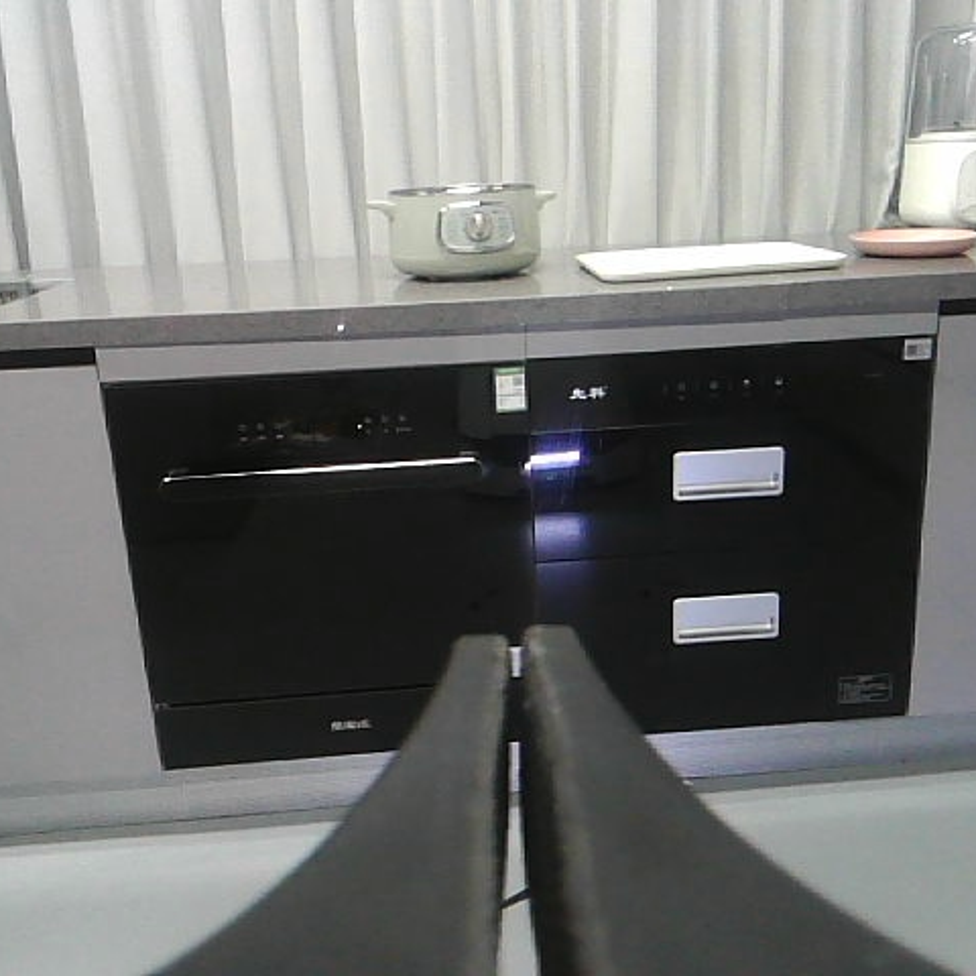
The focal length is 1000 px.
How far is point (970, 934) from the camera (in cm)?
131.4
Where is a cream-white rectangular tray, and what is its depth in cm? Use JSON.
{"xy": [712, 263], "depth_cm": 154.0}
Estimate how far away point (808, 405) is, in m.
1.454
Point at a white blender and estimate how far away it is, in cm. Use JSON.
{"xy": [968, 127], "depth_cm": 186.9}
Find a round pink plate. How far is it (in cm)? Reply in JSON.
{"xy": [916, 242], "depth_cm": 154.6}
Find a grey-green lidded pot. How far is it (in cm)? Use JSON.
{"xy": [464, 228], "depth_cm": 149.6}
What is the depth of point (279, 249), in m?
1.966
